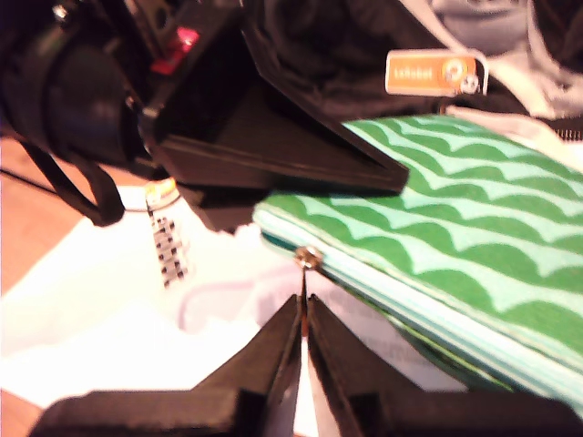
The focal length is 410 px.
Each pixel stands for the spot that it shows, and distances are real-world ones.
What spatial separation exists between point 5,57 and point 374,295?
0.558 ft

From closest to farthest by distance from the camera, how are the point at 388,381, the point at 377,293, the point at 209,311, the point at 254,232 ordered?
the point at 388,381 < the point at 377,293 < the point at 209,311 < the point at 254,232

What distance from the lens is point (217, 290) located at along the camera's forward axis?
288mm

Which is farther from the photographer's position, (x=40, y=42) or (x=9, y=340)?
(x=9, y=340)

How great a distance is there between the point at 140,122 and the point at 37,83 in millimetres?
62

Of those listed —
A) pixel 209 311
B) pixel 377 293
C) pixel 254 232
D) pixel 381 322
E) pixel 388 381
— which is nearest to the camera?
pixel 388 381

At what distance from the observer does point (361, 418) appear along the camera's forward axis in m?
0.07

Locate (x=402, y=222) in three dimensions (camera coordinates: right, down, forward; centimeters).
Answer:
(3.2, 0.1, 12.5)

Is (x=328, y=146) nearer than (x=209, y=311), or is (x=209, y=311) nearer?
(x=328, y=146)

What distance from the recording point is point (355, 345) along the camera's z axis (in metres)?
0.10

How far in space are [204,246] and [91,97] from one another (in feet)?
0.62

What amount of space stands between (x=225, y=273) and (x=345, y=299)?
0.10 m

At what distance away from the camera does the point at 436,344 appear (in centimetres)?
10.2

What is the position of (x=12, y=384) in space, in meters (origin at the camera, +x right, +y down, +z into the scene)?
(-0.195, 0.112, 0.281)

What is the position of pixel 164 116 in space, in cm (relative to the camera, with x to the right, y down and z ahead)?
(-4.3, -3.4, 13.3)

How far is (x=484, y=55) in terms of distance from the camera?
35.6 centimetres

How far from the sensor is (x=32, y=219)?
18.59 inches

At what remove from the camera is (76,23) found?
6.42 inches

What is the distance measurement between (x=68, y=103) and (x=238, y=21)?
0.07 meters

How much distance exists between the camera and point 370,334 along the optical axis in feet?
0.74

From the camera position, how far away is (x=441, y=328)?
3.81 inches

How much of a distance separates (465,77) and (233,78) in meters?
0.26

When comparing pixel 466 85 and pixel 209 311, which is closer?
pixel 209 311
